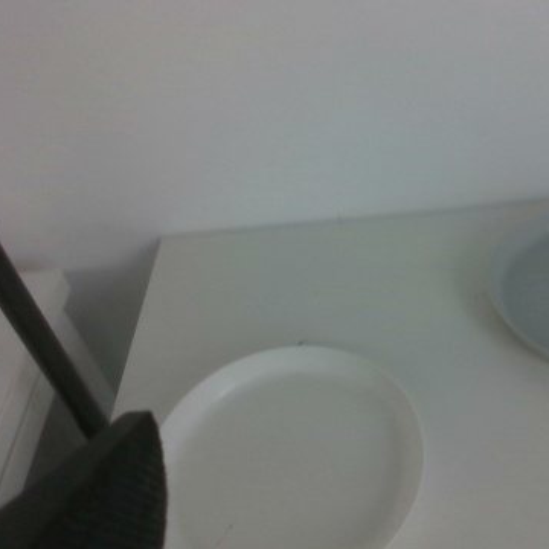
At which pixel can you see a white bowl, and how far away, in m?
288,449, 0.484 metres
